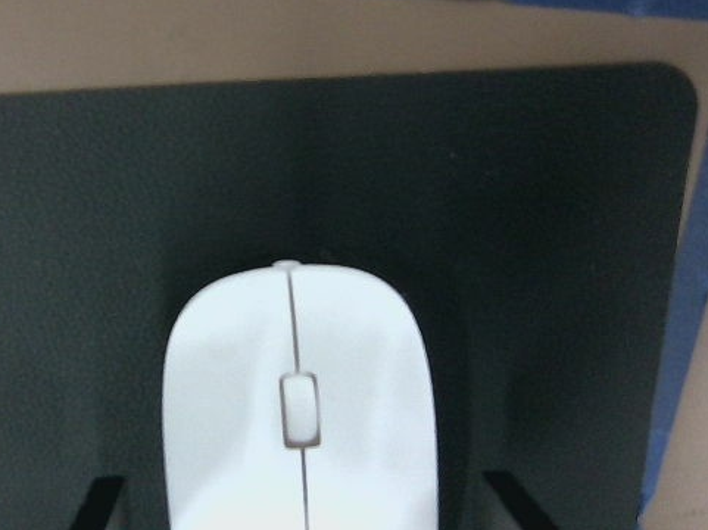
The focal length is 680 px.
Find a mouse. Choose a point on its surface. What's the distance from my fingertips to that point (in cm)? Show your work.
Where the fingertips would meet: at (300, 504), depth ≈ 16.0 cm
Mouse: at (299, 411), depth ≈ 13.9 cm
Ahead = object depth - fingertip depth = 13.9 - 16.0 = -2.1 cm
Right of the fingertips ≈ -0.2 cm
Down from the fingertips ≈ -2.7 cm
Total distance = sqrt(ahead^2 + right^2 + down^2) = sqrt((-2.1)^2 + (-0.2)^2 + (-2.7)^2) = 3.4 cm
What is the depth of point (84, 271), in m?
0.149
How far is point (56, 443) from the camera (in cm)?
16.0
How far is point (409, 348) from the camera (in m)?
0.140
